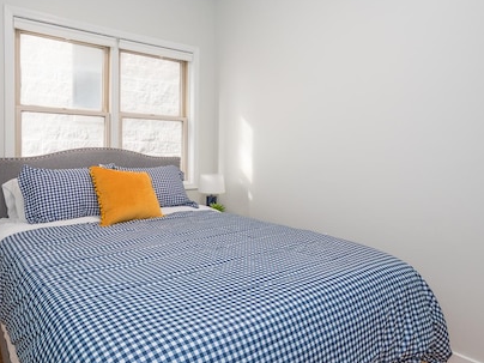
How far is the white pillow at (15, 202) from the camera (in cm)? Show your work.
Endpoints: (12, 178), (22, 222)
Actual span ≈ 30.2 cm
Span in pixels = √((22 − 12)² + (222 − 178)²) = 45 px
Focal length ≈ 350 px
Depth = focal length × actual span / span in pixels = 350 × 30.2 / 45 = 234.9 cm
